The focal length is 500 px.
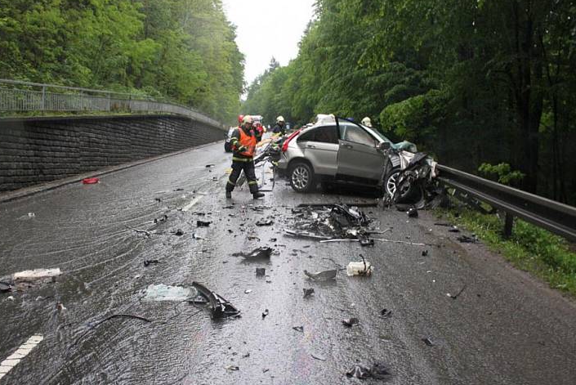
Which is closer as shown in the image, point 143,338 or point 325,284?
point 143,338

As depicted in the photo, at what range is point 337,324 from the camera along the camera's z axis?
171 inches

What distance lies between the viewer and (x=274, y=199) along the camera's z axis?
1195 centimetres

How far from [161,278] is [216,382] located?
8.27 ft

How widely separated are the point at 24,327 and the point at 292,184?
370 inches

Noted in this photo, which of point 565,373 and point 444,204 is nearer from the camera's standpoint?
point 565,373

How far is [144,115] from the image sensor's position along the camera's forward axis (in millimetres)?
25981

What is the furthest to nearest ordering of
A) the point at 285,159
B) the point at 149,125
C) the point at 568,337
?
1. the point at 149,125
2. the point at 285,159
3. the point at 568,337

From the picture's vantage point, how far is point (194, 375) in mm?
3401

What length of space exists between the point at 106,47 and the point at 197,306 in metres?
28.2

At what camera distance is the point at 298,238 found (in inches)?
310

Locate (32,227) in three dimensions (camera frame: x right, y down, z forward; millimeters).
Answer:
(-4312, 592, 8424)

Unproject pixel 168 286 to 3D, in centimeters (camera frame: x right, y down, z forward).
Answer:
(-127, 100, 532)

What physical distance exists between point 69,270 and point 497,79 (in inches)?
538

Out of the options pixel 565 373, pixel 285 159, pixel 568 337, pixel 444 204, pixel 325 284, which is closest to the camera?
pixel 565 373

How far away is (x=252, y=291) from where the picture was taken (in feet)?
17.0

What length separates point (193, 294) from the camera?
5.07 metres

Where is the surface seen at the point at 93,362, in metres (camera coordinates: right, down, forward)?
(-1.39, 1.22, 3.58)

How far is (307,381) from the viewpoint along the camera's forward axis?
11.0 ft

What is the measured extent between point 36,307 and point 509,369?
4100 millimetres

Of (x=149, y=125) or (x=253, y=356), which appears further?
(x=149, y=125)

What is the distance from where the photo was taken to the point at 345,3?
64.0 ft

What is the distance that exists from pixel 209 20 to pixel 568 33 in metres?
48.1
